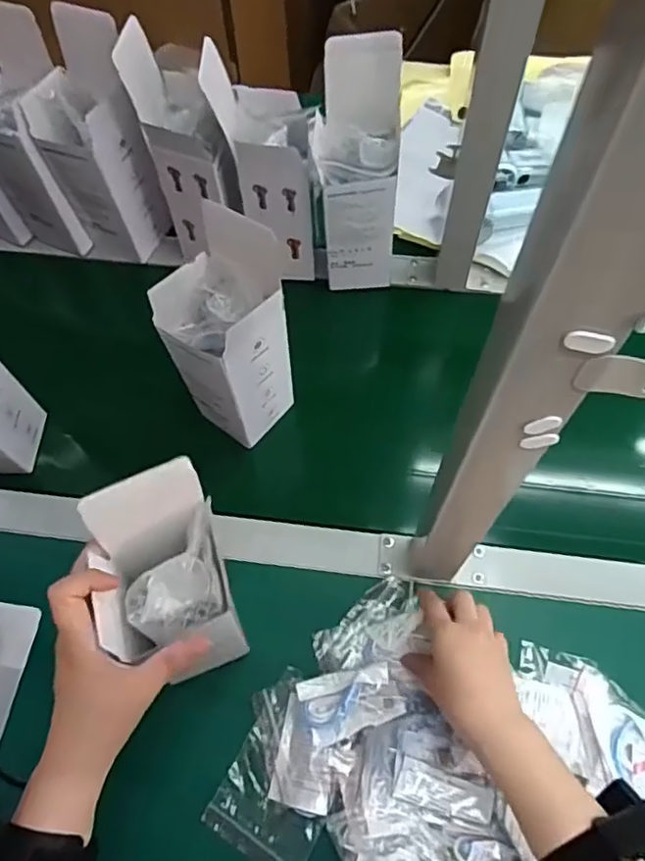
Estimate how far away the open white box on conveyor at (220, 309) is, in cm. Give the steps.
Endpoints: (209, 200), (233, 439)
Real size: about 21.3 cm
Size in the image = sqrt((233 - 209)^2 + (439 - 200)^2) = 240 px
Focal length: about 600 px
Distance = focal length * real size / size in the image = 600 * 21.3 / 240 = 53.2 cm
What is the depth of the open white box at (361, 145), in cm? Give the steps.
Endpoints: (356, 34), (351, 290)
Real size: about 26.1 cm
Size in the image = sqrt((356 - 351)^2 + (290 - 34)^2) = 256 px
Distance = focal length * real size / size in the image = 600 * 26.1 / 256 = 61.2 cm
